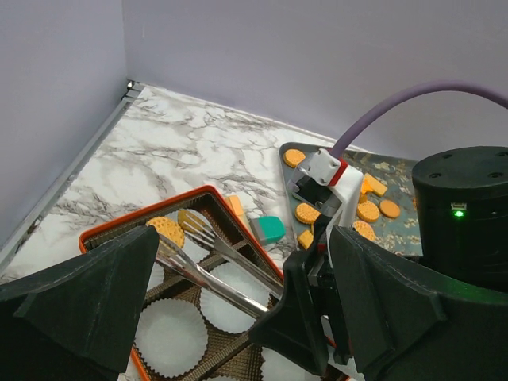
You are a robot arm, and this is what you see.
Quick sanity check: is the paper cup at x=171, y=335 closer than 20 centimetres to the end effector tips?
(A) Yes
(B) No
B
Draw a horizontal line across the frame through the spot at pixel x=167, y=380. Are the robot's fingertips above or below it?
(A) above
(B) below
A
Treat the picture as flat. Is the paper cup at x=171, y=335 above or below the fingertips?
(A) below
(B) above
A
